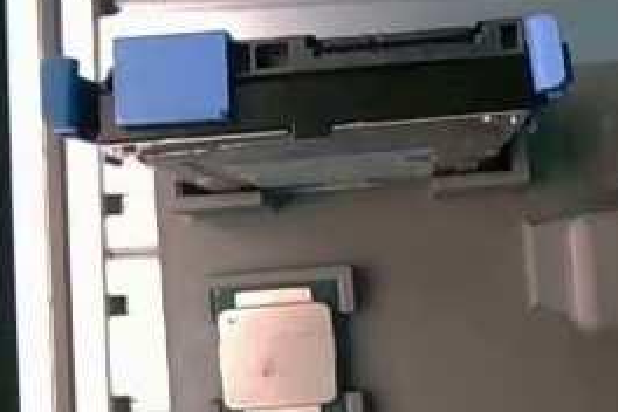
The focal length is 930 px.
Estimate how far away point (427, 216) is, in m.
0.355
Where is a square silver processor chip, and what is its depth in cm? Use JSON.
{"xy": [279, 361], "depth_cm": 34.1}
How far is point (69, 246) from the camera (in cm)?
37.4
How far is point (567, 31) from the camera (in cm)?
36.7
